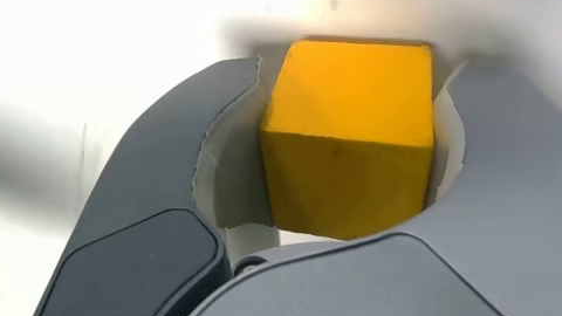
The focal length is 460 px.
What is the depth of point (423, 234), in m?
0.06
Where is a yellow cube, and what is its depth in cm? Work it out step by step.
Pixel: (351, 134)
Opposite edges: (260, 136), (433, 143)
Size in pixels = √((433 − 260)² + (143 − 136)²) = 173 px
True size ≈ 3.9 cm
Depth = focal length × true size ÷ size in pixels = 460 × 3.9 ÷ 173 = 10.4 cm
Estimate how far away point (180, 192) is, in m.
0.08
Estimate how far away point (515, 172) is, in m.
0.07
